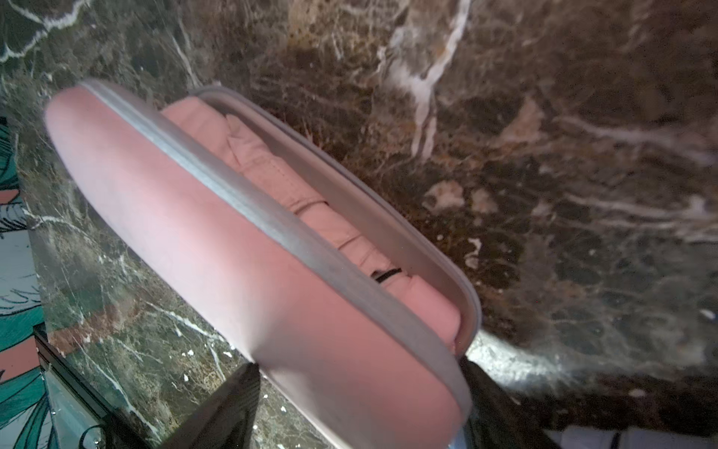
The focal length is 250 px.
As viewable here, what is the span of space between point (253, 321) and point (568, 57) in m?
0.131

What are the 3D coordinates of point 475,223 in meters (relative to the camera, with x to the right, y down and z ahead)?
(0.051, -0.003, 0.106)

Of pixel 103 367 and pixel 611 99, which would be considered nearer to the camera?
pixel 611 99

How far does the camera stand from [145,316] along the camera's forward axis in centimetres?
23.7

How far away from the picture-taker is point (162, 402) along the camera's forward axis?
25.6 centimetres

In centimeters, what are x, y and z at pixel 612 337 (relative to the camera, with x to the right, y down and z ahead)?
(9.6, 3.7, 9.4)

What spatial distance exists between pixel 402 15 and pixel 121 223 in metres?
0.133

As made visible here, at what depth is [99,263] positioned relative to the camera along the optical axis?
0.843 feet

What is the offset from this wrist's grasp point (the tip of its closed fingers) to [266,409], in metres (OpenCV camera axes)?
(-0.067, 0.073, 0.092)

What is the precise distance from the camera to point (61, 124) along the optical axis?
0.089 metres

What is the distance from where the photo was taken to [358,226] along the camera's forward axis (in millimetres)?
117

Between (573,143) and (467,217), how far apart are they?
4.2cm

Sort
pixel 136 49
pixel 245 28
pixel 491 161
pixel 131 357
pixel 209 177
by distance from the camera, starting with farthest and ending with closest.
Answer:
1. pixel 131 357
2. pixel 136 49
3. pixel 245 28
4. pixel 491 161
5. pixel 209 177

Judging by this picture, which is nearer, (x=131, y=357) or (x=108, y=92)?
(x=108, y=92)

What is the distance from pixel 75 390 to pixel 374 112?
54.9 centimetres

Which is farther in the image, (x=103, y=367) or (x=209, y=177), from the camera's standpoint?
(x=103, y=367)

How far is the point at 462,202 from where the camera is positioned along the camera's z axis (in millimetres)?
107

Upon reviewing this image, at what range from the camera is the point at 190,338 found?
21.1cm

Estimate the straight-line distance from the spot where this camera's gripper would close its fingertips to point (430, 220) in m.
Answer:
0.067

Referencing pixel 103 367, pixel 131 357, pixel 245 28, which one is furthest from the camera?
pixel 103 367

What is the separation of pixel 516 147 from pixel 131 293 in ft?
1.058

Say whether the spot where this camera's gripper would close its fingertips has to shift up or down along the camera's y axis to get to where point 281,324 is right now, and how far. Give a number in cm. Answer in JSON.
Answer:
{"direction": "up", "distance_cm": 2.5}

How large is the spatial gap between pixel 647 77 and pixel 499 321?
3.60 inches

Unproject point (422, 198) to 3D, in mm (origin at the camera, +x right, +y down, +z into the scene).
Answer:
(30, -14, 113)

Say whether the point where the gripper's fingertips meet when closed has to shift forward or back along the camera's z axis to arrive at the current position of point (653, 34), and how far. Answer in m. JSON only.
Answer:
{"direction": "back", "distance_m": 0.019}

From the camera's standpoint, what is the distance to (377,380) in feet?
0.218

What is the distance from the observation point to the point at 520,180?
9.7cm
